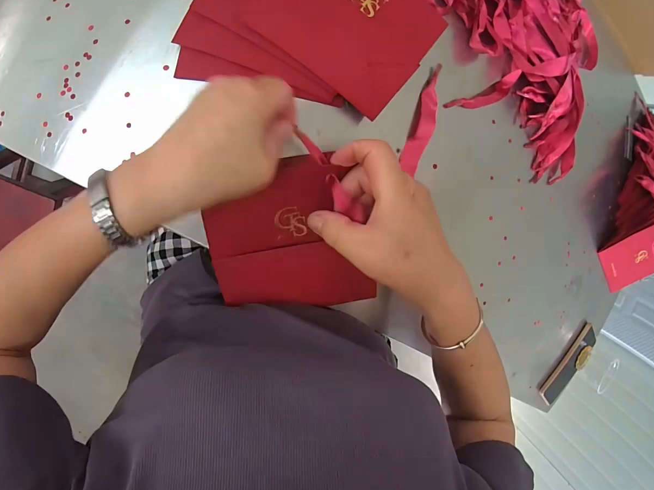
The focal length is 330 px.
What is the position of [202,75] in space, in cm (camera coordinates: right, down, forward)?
(-9.4, -13.9, 22.8)

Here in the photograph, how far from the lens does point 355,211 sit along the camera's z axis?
0.257 meters

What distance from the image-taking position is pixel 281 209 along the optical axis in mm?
263

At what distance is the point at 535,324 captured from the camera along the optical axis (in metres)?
0.416

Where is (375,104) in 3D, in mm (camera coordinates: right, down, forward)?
(42, -116, 257)

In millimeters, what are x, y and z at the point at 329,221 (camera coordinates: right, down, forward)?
(2, -17, 244)

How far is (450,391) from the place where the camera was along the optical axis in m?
0.287

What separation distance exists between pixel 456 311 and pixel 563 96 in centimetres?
29.2

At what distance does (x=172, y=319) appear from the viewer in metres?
0.280

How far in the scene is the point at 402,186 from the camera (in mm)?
220

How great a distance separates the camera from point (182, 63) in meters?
0.221

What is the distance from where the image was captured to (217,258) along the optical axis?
0.267 m

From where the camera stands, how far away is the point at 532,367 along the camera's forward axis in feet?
1.453
